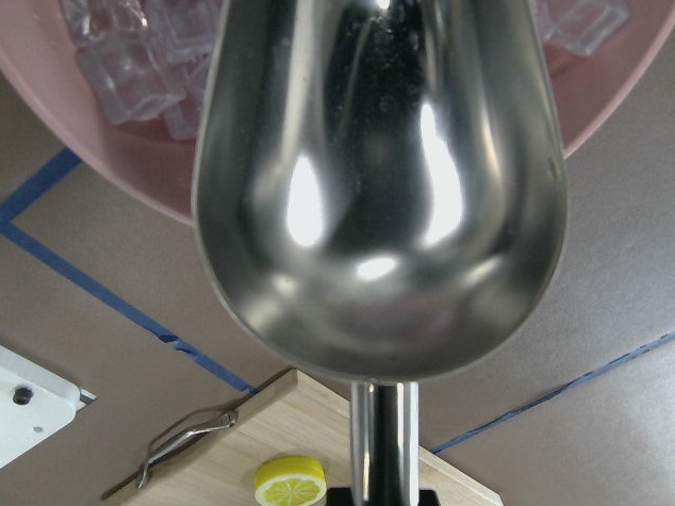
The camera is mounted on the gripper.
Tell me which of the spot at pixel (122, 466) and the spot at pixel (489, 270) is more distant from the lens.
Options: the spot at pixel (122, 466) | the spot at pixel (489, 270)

the spot at pixel (122, 466)

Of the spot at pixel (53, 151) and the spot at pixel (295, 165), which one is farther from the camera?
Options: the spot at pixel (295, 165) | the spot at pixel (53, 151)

the spot at pixel (53, 151)

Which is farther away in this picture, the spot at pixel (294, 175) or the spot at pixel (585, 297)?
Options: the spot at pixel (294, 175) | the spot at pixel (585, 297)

the spot at pixel (585, 297)

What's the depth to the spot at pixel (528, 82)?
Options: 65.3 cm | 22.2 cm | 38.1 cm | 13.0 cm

13.0 cm

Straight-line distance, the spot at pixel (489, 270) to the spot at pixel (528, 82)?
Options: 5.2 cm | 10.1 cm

5.2 cm

